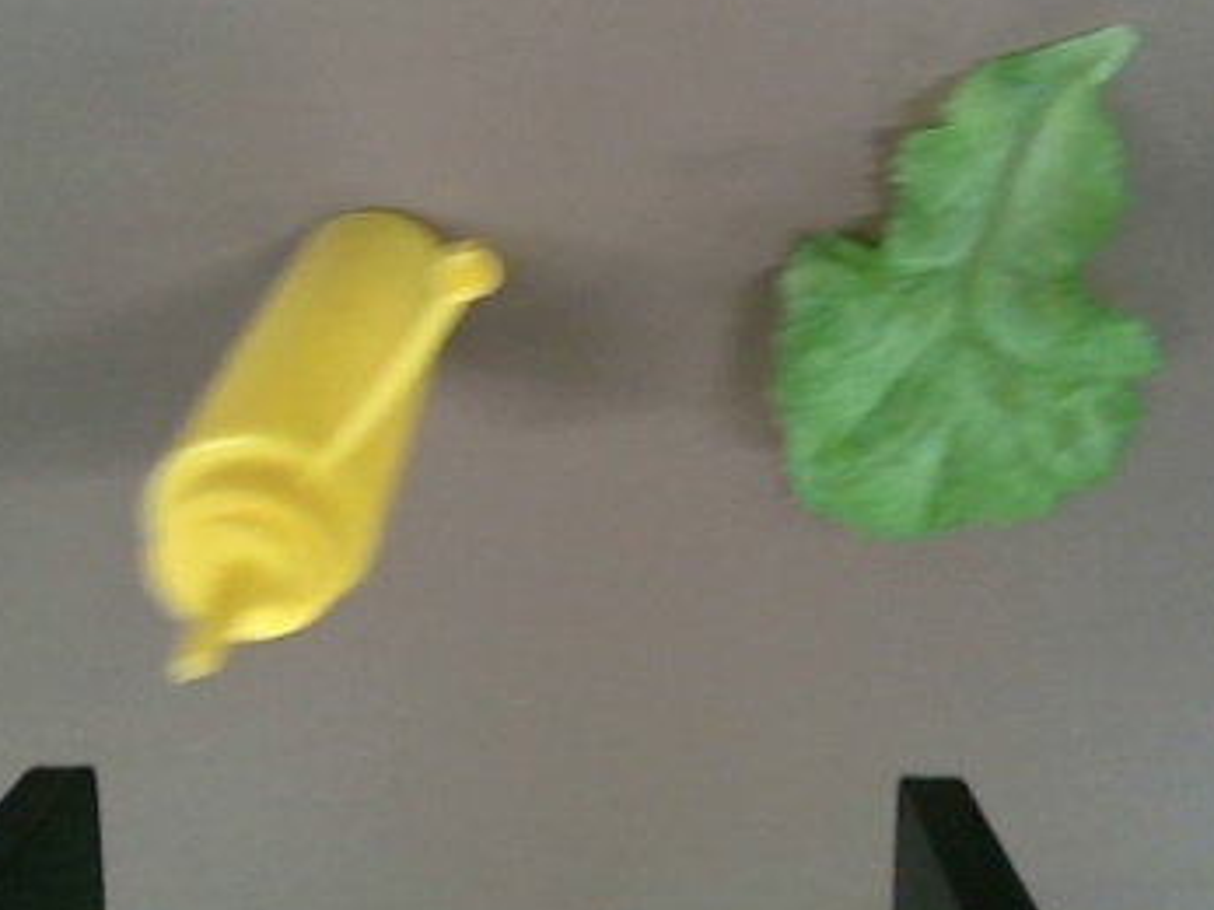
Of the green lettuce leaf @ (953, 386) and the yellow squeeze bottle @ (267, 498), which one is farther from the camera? green lettuce leaf
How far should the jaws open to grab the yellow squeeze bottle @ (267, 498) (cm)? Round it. 5
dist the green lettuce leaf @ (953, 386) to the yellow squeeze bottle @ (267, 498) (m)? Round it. 0.22
